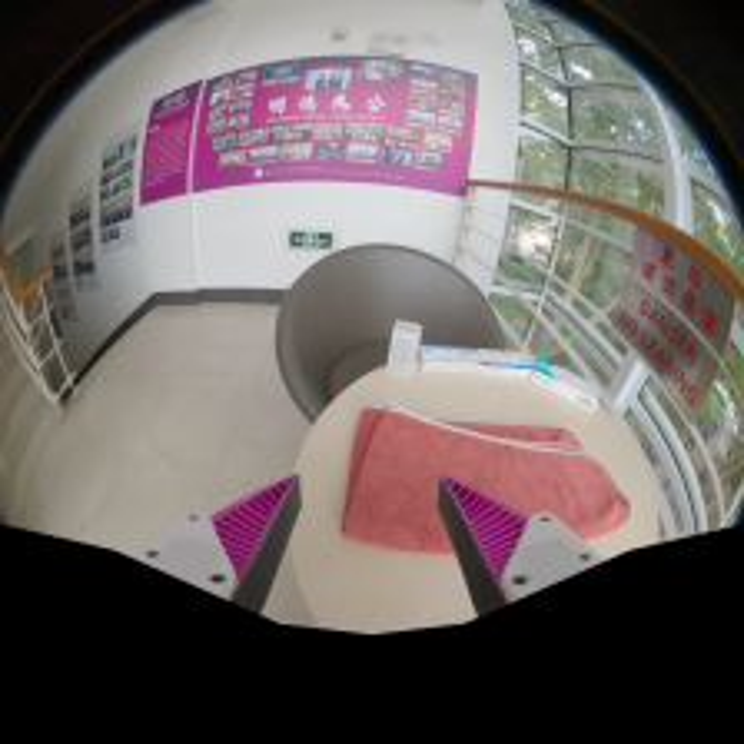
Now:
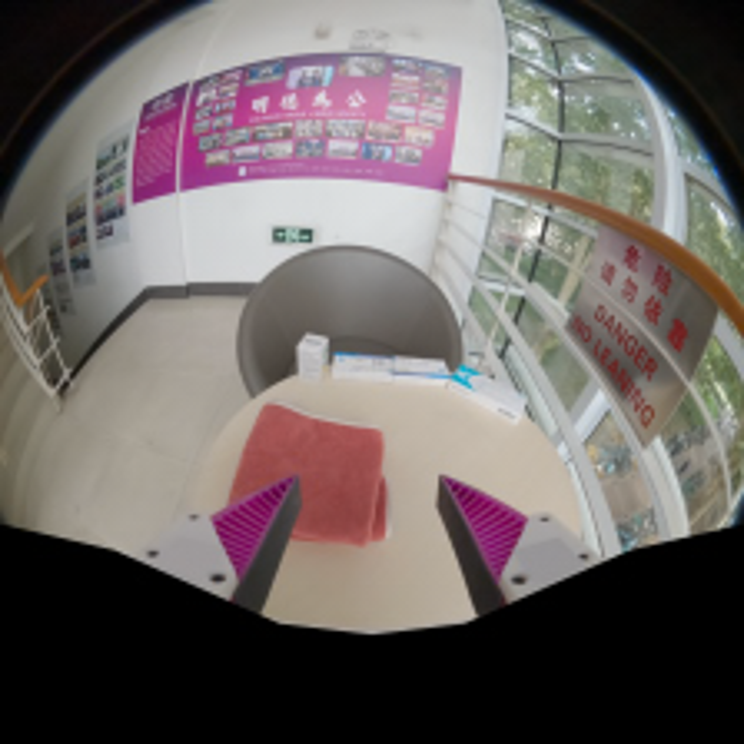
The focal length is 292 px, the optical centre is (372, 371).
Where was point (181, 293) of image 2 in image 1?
[190, 300]
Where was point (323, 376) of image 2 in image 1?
[416, 368]
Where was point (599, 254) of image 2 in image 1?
[638, 253]
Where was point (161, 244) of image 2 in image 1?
[170, 247]
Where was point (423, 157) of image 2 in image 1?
[442, 163]
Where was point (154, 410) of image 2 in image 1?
[168, 419]
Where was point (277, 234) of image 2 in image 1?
[294, 238]
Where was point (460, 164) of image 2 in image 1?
[477, 169]
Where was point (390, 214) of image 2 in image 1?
[410, 219]
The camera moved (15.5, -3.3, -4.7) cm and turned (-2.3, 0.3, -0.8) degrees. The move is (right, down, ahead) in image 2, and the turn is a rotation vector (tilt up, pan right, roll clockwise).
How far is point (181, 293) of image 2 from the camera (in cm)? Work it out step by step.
Same point in image 1: (190, 300)
Lens distortion: too large to triangulate
Estimated depth ≈ 226.5 cm
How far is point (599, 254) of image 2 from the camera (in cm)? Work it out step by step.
Same point in image 1: (638, 253)
Lens distortion: too large to triangulate
Estimated depth ≈ 46.7 cm
